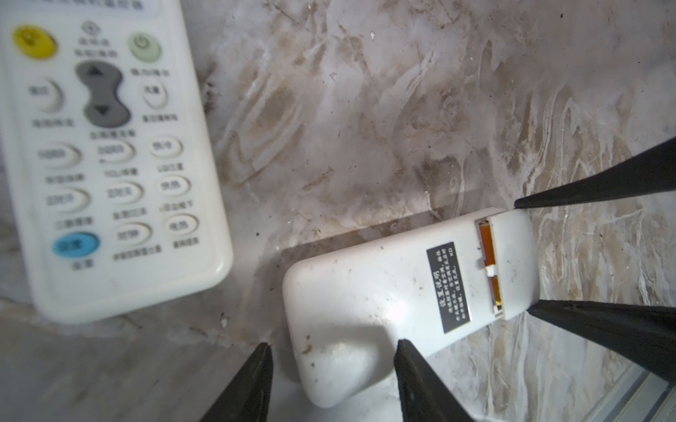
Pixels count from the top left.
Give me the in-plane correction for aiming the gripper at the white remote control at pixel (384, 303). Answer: Needs 23 mm right and 13 mm up to point at the white remote control at pixel (384, 303).
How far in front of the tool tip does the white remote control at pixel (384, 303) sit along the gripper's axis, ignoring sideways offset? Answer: 14 mm in the pointing direction.
